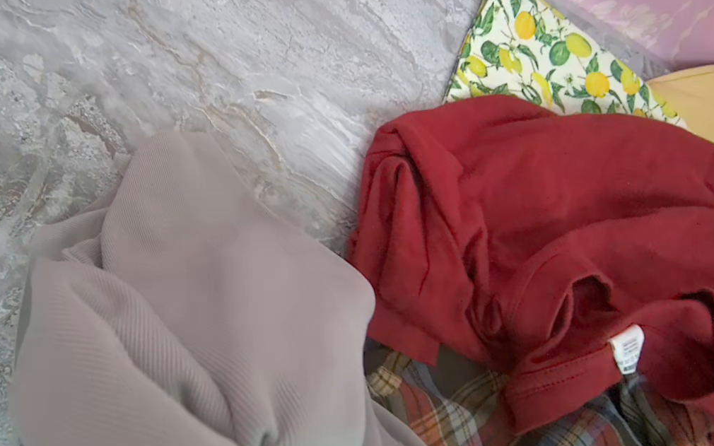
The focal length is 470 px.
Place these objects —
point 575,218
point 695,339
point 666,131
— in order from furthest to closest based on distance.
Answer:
point 666,131 → point 575,218 → point 695,339

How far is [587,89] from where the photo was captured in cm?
46.4

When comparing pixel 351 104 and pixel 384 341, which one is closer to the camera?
pixel 384 341

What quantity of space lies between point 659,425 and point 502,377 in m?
0.10

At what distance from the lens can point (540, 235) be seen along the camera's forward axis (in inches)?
13.95

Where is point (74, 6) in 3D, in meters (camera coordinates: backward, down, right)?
(-0.259, -0.124, -0.171)

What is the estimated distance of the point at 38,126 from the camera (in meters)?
0.23

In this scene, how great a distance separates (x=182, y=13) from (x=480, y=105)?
0.23 metres

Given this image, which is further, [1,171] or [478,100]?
[478,100]

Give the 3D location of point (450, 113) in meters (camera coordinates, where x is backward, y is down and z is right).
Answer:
(-0.371, -0.075, 0.063)

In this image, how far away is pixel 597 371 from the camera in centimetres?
30.5

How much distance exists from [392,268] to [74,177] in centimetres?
19.2

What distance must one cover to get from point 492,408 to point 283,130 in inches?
8.45

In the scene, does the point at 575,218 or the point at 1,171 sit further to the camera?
the point at 575,218

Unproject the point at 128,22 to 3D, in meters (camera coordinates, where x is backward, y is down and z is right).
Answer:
(-0.275, -0.119, -0.143)

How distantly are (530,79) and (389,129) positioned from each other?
0.17 metres

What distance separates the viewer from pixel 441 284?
30.7 cm

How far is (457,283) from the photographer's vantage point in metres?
0.31

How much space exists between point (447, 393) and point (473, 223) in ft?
0.33

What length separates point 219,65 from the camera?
0.30 meters

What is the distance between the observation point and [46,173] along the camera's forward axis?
232 mm

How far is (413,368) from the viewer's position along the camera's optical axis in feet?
1.02

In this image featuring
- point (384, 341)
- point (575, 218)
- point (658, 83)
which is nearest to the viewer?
point (384, 341)
